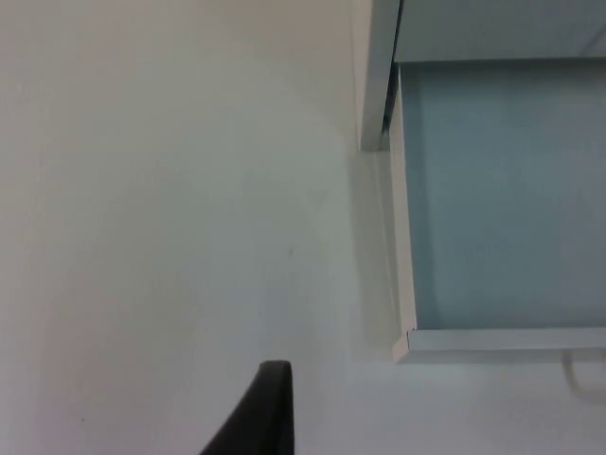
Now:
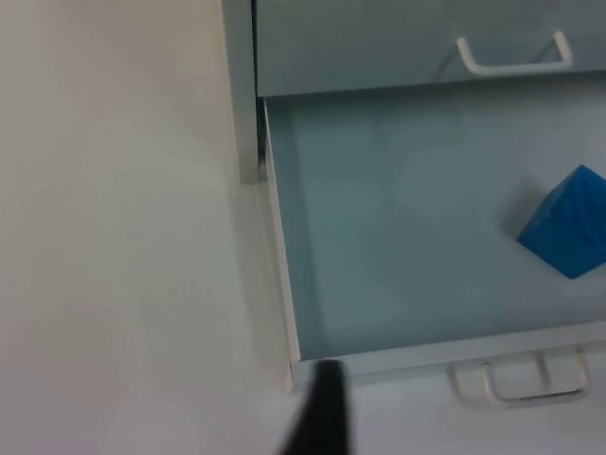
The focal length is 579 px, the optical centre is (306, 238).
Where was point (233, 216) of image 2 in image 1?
[351, 183]
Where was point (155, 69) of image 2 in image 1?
[284, 32]
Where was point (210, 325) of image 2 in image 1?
[323, 287]
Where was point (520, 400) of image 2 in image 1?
out of view
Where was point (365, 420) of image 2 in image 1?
[472, 397]
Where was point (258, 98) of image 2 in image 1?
[393, 63]
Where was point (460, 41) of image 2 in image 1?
out of view
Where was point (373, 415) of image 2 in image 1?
[481, 394]
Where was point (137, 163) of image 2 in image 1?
[262, 124]
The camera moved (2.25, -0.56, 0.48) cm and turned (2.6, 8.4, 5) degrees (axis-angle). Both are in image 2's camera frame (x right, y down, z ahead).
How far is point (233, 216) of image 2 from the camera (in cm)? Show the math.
In image 1: (351, 183)
Lens distortion: small
Without the rotation = (351, 183) rotated by (-2.6, -8.4, -5) degrees = (262, 209)
Parallax in x = 262 - 233 = 29 px
Pixels from centre = 262 - 306 = -44 px
Depth = (focal length * move right - pixels from centre * move ahead) / parallax = (579 * 2.25 - (-44) * 0.48) / 29 = (1302.75 - (-21.12)) / 29 = 1323.87 / 29 = 45.7 cm
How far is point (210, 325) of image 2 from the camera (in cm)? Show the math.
In image 1: (323, 287)
Lens distortion: small
Without the rotation = (323, 287) rotated by (-2.6, -8.4, -5) degrees = (243, 316)
Parallax in x = 243 - 210 = 33 px
Pixels from centre = 243 - 306 = -63 px
Depth = (focal length * move right - pixels from centre * move ahead) / parallax = (579 * 2.25 - (-63) * 0.48) / 33 = (1302.75 - (-30.24)) / 33 = 1332.99 / 33 = 40.4 cm
